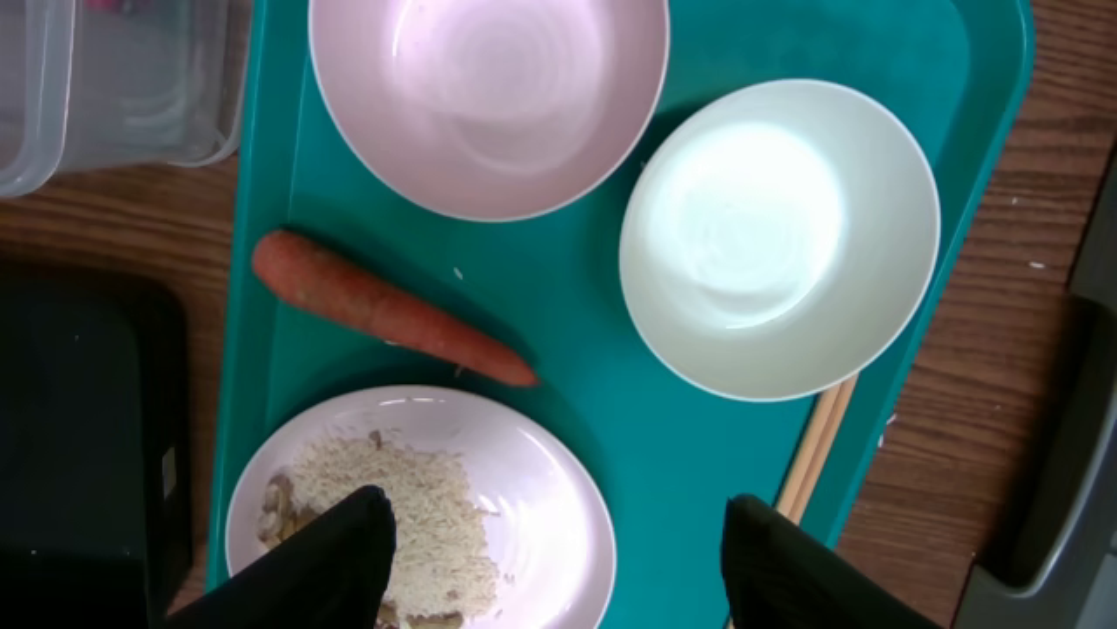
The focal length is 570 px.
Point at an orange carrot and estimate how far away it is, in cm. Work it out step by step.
Location: (311, 278)
Opposite edges: (255, 248), (514, 386)
Size in pixels = √((514 - 255)² + (386 - 248)²) = 293 px
Actual size ≈ 12.2 cm
Distance = focal length · actual size / size in pixels = 570 · 12.2 / 293 = 23.7 cm
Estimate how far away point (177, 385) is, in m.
0.260
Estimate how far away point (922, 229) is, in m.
0.210
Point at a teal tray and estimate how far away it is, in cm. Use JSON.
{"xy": [681, 448], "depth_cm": 28.3}
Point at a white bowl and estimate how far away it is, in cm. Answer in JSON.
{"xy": [781, 235], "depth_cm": 25.0}
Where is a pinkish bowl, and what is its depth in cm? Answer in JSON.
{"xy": [491, 95], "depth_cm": 23.3}
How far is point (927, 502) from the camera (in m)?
0.298
